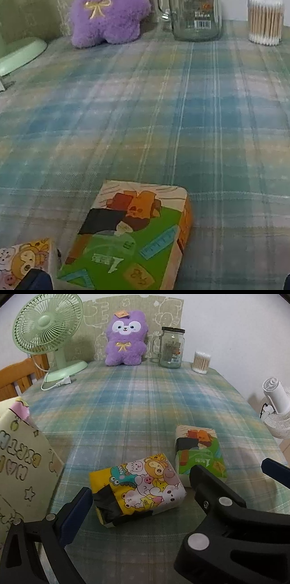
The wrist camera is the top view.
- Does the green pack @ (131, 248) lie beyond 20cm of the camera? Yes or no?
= No.
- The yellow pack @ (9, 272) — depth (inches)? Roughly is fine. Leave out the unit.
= 5
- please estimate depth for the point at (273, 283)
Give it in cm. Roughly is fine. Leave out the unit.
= 13
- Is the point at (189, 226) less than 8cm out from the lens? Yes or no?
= No.
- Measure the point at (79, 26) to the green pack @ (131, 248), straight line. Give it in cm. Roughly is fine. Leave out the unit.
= 41
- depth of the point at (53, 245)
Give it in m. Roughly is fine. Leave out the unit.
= 0.14
